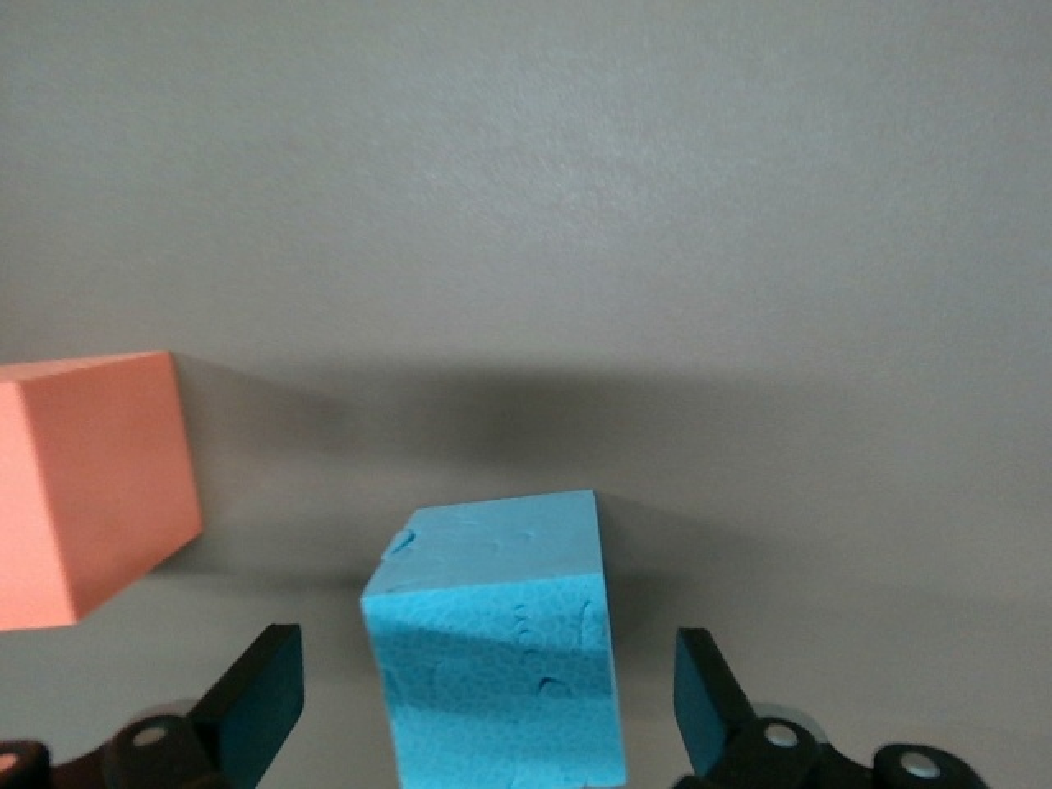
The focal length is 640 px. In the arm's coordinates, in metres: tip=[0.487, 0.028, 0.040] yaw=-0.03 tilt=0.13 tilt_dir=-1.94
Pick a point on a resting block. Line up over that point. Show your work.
Resting block: pixel (484, 600)
Spot straight below the gripper: (491, 642)
Error right in the picture ≈ 0.000 m
Error up in the picture ≈ 0.020 m
Picture right, in the arm's axes = (cos(yaw), sin(yaw)) = (cos(-0.03), sin(-0.03)) = (1.000, -0.030)
Picture up, in the arm's axes = (-sin(yaw), cos(yaw)) = (0.030, 1.000)
Move = error right · picture right + error up · picture up = 0.000 · (1.000, -0.030) + 0.020 · (0.030, 1.000) = (0.001, 0.020) m
Target = tip + move = (0.487, 0.028) + (0.001, 0.020) = (0.488, 0.048) m
Length of the move = √(0.001² + 0.020²) = 0.02002 m
Lined up before the move (within 0.02 m)? 0.02002 ≥ 0.02, so no
